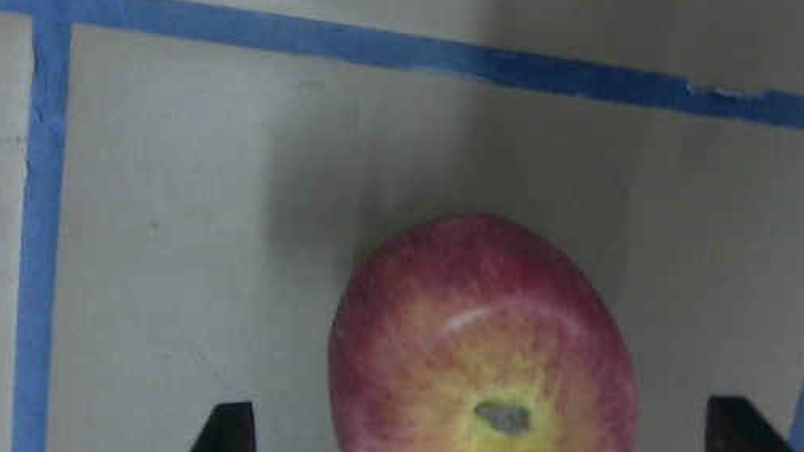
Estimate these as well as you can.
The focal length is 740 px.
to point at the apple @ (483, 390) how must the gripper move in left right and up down right 1 millimeter / up 6 millimeters
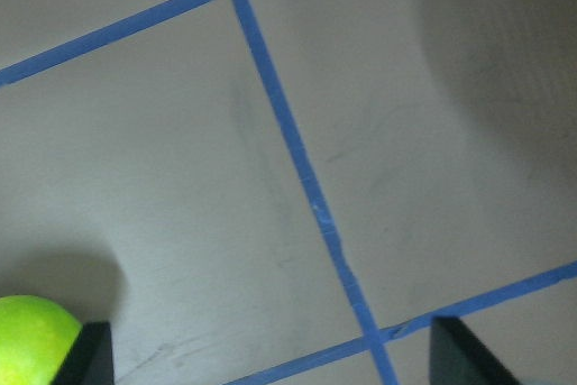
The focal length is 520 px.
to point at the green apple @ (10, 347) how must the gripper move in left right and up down left 136 millimeters / down 73 millimeters
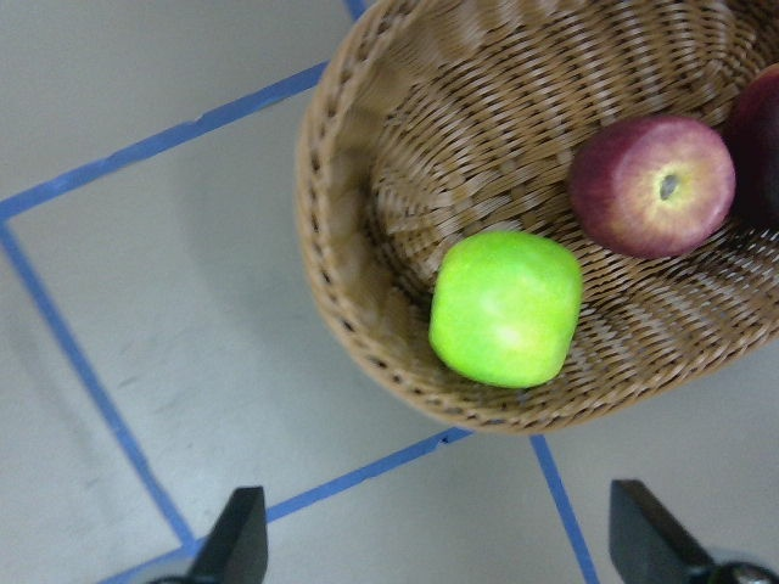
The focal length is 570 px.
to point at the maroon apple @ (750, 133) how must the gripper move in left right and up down right 183 millimeters / up 127 millimeters
